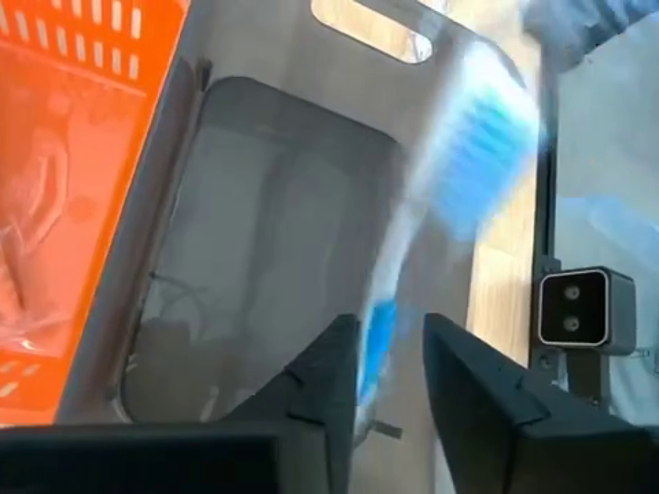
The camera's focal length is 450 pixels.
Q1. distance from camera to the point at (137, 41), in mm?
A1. approx. 182 mm

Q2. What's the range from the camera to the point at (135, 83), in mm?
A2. approx. 203 mm

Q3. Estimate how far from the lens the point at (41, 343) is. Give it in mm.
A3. approx. 174 mm

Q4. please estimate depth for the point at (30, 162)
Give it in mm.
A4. approx. 186 mm

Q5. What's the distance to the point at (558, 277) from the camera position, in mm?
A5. approx. 259 mm

